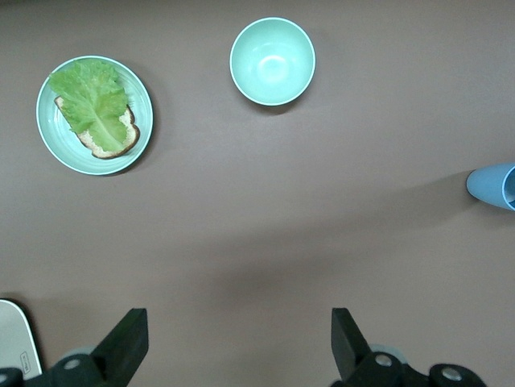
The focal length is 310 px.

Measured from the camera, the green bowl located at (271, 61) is 53.7 centimetres away.
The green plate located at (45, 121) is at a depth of 54.5 centimetres.
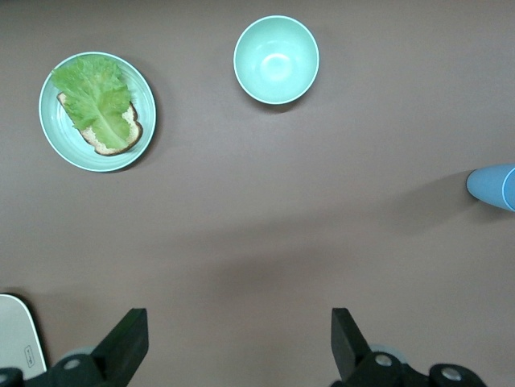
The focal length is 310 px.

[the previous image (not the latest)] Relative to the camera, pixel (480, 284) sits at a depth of 58.1 centimetres.
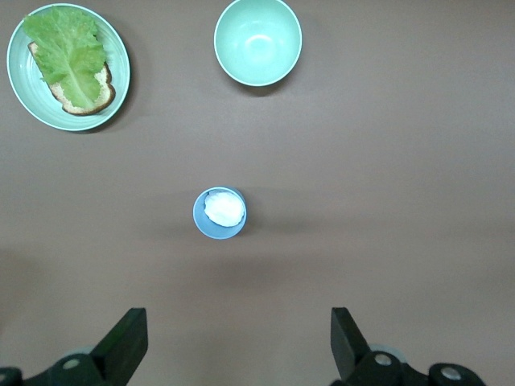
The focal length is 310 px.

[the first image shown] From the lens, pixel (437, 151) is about 55.7 centimetres away.
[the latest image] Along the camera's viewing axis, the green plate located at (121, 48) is 51.4 centimetres out.
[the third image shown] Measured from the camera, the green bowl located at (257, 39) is 52.0 centimetres away.
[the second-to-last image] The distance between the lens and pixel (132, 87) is 54.4 centimetres.
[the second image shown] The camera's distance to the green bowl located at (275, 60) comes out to 53.7 centimetres.
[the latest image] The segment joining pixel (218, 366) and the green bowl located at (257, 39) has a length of 61.1 centimetres.
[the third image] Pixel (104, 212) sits 57.0 centimetres from the camera.
